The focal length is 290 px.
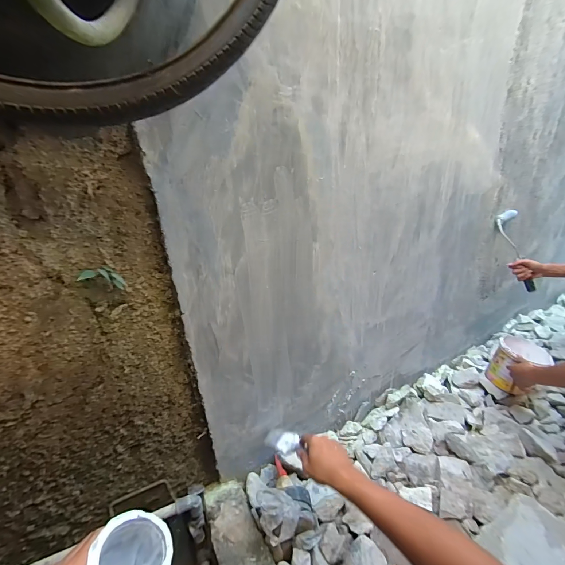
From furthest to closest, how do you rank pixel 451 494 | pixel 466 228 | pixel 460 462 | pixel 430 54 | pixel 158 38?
pixel 466 228 → pixel 460 462 → pixel 451 494 → pixel 430 54 → pixel 158 38

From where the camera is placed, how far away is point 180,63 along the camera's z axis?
1.180ft

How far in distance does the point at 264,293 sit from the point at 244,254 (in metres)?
0.11

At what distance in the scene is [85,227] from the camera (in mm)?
485

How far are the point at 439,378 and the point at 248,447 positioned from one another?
84.5cm

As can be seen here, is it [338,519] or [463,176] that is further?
[463,176]

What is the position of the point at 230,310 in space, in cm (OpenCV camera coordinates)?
(-11.5, 6.1, 64.8)

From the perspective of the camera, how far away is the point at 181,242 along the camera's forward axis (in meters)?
0.55

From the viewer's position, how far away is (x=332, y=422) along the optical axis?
96.7cm

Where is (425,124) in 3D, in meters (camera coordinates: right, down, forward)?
(0.385, -0.425, 0.774)

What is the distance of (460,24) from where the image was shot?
72.6cm

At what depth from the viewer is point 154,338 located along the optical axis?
23.38 inches

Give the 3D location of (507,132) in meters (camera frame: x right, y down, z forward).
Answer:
(0.771, -0.513, 0.982)

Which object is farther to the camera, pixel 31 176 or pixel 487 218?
pixel 487 218

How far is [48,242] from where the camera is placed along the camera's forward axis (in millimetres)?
467

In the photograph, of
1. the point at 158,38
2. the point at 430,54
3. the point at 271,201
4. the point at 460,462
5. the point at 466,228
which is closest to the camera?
the point at 158,38

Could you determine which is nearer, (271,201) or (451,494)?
(271,201)

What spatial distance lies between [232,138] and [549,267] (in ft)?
4.05

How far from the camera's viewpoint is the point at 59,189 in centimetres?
44.9

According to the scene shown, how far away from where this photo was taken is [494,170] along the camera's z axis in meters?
1.01

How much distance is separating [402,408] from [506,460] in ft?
1.02

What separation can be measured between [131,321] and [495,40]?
3.910 ft

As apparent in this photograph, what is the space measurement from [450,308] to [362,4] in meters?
1.03
